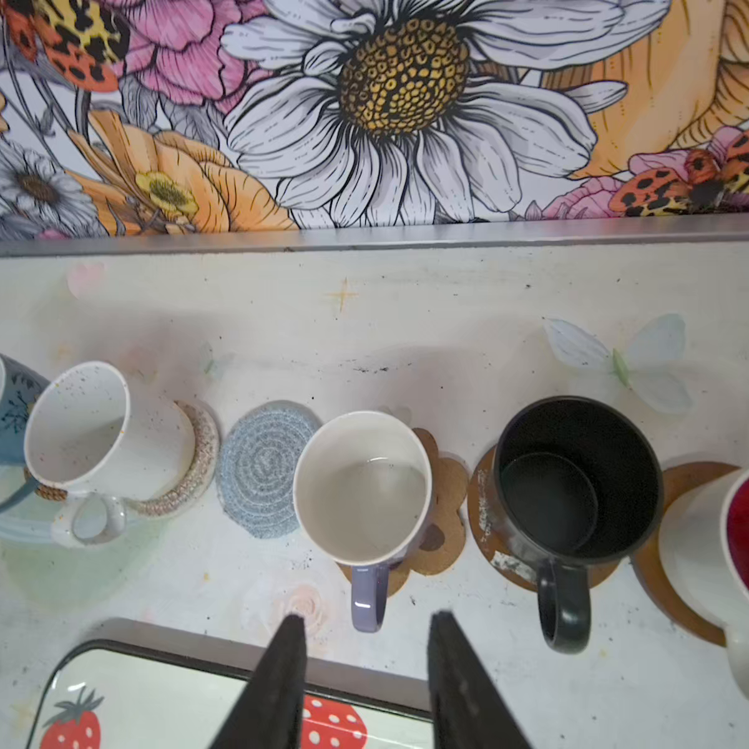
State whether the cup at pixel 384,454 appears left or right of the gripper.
Right.
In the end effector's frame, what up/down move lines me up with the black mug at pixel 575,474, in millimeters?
95mm down.
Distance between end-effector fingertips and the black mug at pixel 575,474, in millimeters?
256mm.
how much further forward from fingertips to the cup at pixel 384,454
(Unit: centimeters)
20.5cm.
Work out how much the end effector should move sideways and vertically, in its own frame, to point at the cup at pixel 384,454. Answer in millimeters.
17mm right and 93mm down.
